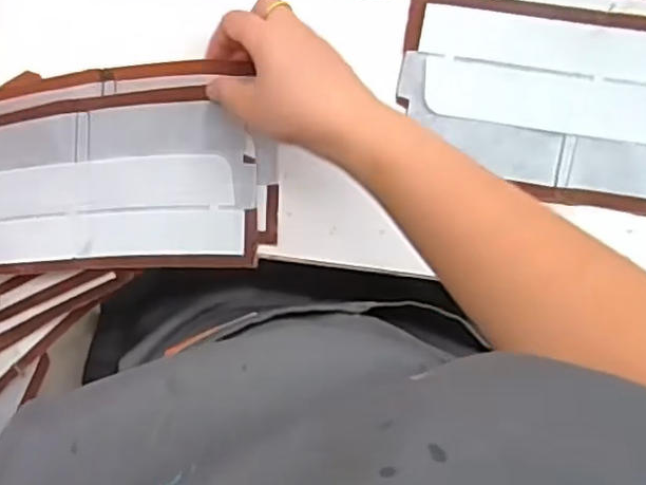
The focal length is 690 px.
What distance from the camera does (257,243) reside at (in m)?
0.48

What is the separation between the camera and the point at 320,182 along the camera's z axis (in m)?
0.48

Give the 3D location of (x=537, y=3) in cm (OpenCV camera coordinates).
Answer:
(13.3, -15.7, 47.1)

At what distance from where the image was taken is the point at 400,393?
0.25 m

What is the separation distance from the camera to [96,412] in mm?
239

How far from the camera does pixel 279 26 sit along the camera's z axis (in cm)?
39.5

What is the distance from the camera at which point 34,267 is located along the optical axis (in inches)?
17.48

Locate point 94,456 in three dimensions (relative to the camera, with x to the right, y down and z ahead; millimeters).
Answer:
(-79, 72, 229)

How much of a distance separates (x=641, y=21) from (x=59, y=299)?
43.2 centimetres

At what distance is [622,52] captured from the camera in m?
0.49

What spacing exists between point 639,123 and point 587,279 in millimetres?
232

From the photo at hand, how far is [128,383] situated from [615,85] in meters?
0.38

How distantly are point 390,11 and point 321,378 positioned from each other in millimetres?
280

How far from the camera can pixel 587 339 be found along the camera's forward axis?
31.7 centimetres

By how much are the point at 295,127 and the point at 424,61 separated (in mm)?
141

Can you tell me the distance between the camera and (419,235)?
0.36 metres

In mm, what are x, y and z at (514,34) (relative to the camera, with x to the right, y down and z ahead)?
(119, -138, 472)
